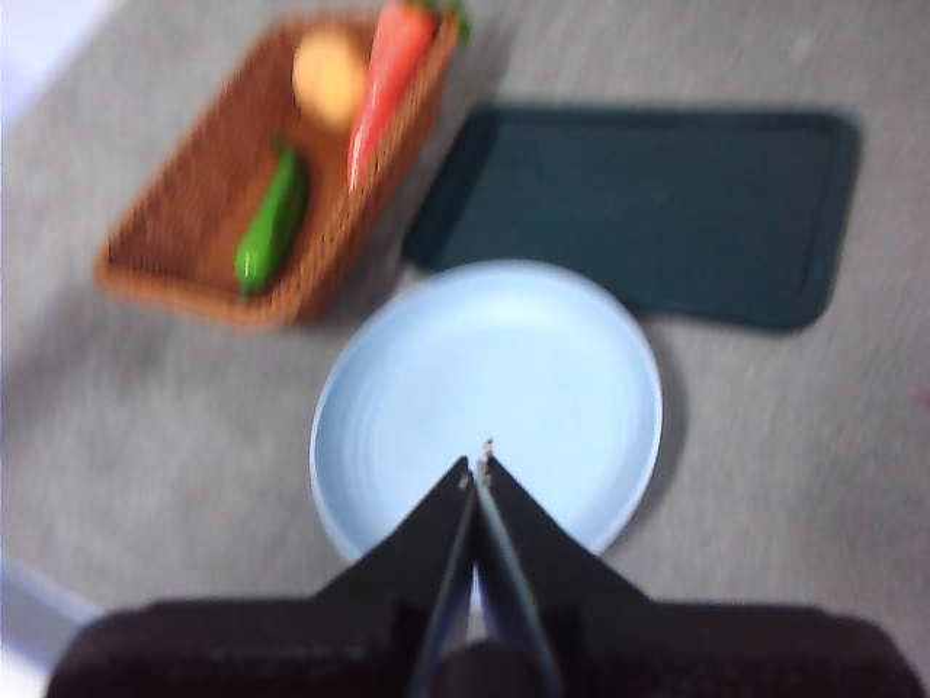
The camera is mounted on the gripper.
Question: What direction should the gripper shift laterally to get closer to the pepper at (271, 220)?
Answer: Left.

Question: If the blue plate at (565, 362) were moved to the right, would it end up farther from the gripper? (Y/N)
Answer: Y.

Question: If the robot picked up the pepper at (271, 220), which way would it have to carry it in the image to reach the blue plate at (565, 362), down or up?
Answer: Down.

